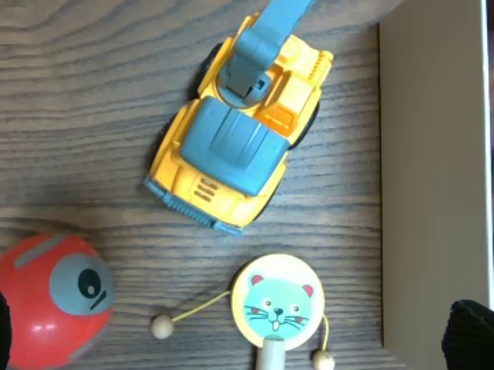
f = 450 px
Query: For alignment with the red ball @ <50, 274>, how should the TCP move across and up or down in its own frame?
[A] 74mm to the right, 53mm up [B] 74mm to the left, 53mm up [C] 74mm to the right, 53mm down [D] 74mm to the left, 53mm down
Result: [D] 74mm to the left, 53mm down
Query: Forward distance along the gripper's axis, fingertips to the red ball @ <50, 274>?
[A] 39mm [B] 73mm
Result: [B] 73mm
